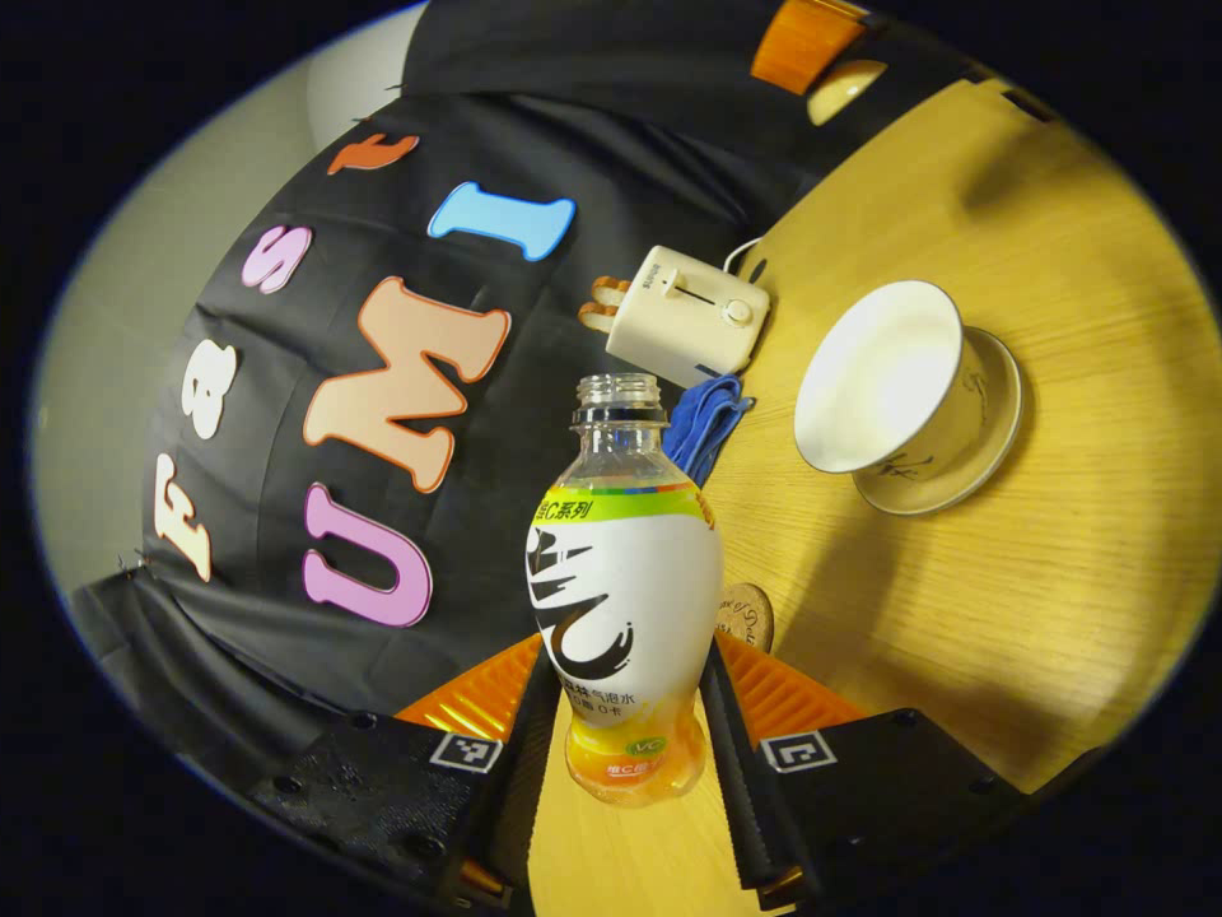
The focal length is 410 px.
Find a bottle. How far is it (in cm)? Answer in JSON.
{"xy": [624, 545], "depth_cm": 9.8}
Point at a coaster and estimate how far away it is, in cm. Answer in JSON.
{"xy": [923, 501], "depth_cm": 12.0}
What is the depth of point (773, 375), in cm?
34.4
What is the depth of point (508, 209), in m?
0.614
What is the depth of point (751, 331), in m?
0.387
